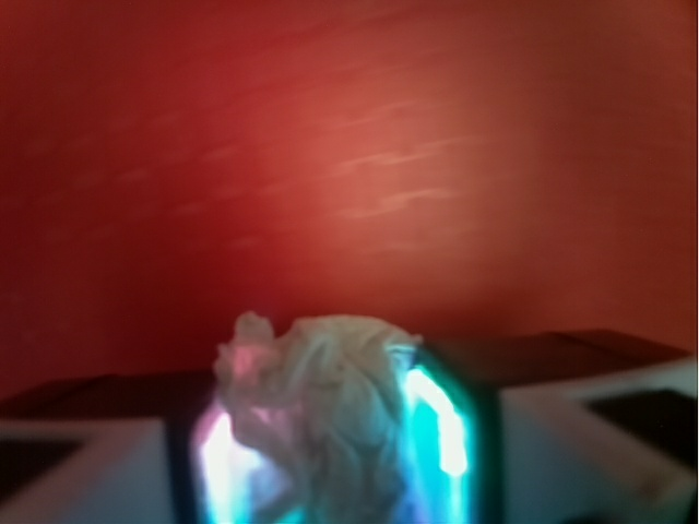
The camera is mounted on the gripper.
**Question:** What is the depth value of the surface at (695, 247) in millimetres?
**Answer:** approx. 82 millimetres

**Question:** Please report the distance between the lens and the surface at (675, 299). (Unit: millimetres)
**Answer:** approx. 84 millimetres

**Question:** What is the true 3D distance from the surface at (675, 299) to the surface at (666, 242) in millimetres?
**Answer:** approx. 15 millimetres

**Question:** Give the depth of the surface at (655, 166) relative to the camera. (Unit: millimetres)
**Answer:** approx. 79 millimetres

**Question:** Can you estimate how far the surface at (695, 247) is from the surface at (636, 307) in millimetres?
**Answer:** approx. 24 millimetres

